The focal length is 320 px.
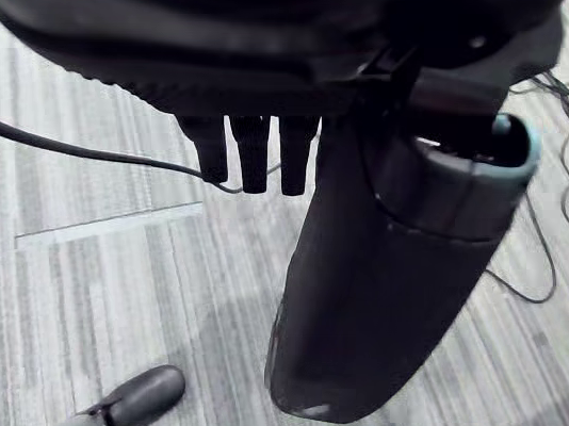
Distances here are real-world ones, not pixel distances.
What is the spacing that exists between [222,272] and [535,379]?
2.377 ft

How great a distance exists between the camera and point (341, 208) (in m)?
0.064

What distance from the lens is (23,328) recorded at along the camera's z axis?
574mm

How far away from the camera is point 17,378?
0.548m

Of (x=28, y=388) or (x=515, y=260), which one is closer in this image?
(x=28, y=388)

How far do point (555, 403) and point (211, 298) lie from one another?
777 mm

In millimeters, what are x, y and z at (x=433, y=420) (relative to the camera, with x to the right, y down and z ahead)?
(294, 409, 634)

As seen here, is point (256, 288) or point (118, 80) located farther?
point (256, 288)

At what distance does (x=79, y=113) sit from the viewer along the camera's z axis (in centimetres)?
75.0

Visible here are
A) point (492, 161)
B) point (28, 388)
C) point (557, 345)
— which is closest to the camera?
point (492, 161)

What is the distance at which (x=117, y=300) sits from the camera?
24.12 inches

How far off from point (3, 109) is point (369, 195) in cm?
92.0

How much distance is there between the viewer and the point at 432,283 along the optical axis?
0.060 metres

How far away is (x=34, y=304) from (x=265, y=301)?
0.394 metres

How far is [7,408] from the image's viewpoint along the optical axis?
20.93 inches

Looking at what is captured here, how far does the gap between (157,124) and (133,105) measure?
6.9 cm

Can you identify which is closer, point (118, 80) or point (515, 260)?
point (118, 80)

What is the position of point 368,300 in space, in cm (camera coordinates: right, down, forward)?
(1.7, 1.8, 6.5)

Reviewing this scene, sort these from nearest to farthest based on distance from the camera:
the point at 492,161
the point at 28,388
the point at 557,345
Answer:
the point at 492,161, the point at 28,388, the point at 557,345

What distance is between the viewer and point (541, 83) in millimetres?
1078

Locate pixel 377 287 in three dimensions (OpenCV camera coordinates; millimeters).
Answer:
(18, 14, 62)

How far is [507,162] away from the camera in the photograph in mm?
53

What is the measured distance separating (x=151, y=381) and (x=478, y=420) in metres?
0.637
